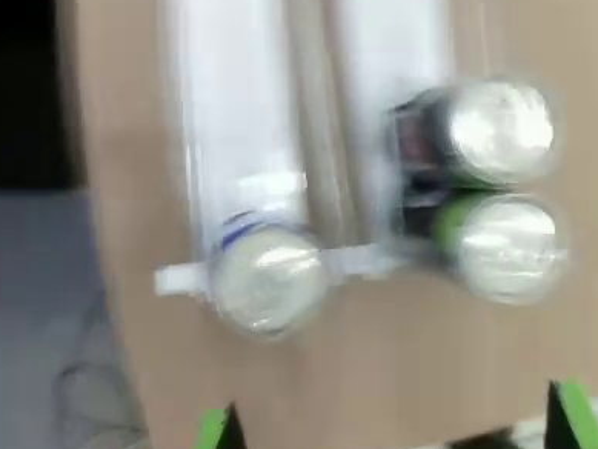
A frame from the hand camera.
- Please tell me the depth of the dispenser seen at 225,40 as seen from the camera. No need to be exact.
- About 36 centimeters.
- Find which of the blue can seen at 266,279 and the spot at pixel 54,337 lies farther from the camera.
- The spot at pixel 54,337.
- Seen from the camera, which is farther off, the spot at pixel 592,156 or the spot at pixel 33,185?
- the spot at pixel 33,185
